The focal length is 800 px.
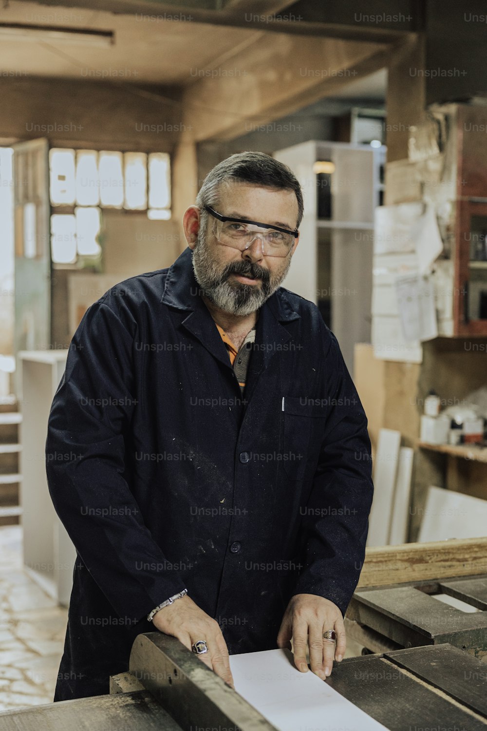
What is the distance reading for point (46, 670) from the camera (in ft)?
11.9

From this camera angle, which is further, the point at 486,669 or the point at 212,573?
the point at 212,573

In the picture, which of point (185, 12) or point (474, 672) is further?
point (185, 12)

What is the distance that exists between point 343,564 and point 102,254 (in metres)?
6.58

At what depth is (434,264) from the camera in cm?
421

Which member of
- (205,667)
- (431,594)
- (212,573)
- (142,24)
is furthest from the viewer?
(142,24)

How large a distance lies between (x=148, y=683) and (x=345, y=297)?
528 cm

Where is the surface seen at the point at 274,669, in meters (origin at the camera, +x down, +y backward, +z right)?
(0.57, -1.49, 0.06)

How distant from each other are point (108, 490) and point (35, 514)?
3.77 meters

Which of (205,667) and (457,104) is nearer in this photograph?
(205,667)

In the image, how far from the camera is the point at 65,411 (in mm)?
1619

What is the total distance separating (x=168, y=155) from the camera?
838 centimetres

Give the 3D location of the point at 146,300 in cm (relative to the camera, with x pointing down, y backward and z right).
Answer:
(-14, -176, -21)

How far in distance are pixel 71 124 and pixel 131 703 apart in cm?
739

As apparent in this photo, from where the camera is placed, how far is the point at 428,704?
4.36 ft

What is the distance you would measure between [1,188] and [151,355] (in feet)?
22.2

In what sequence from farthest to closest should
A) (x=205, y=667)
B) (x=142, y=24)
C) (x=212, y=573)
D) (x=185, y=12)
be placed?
(x=142, y=24)
(x=185, y=12)
(x=212, y=573)
(x=205, y=667)

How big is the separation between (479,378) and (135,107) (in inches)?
198

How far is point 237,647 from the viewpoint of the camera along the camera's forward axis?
1.80m

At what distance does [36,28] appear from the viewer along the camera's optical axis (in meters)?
5.38

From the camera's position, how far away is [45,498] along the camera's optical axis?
507 cm

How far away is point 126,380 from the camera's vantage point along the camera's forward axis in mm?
1691

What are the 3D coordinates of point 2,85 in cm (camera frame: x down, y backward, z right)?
(-268, -762, -231)
